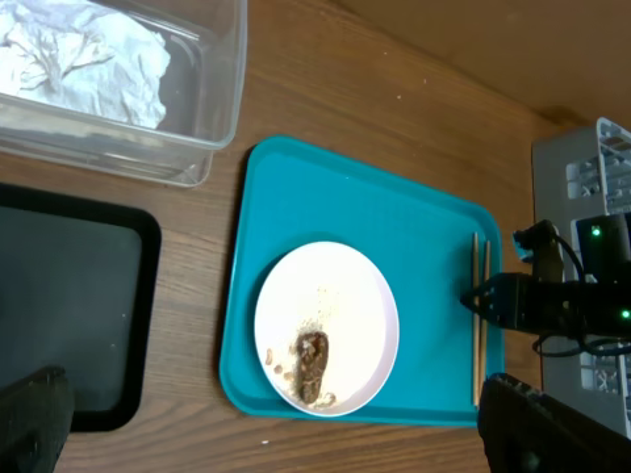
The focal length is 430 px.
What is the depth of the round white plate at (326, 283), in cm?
46.2
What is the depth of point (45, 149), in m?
0.380
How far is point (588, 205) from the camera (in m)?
0.642
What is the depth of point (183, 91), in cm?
45.7
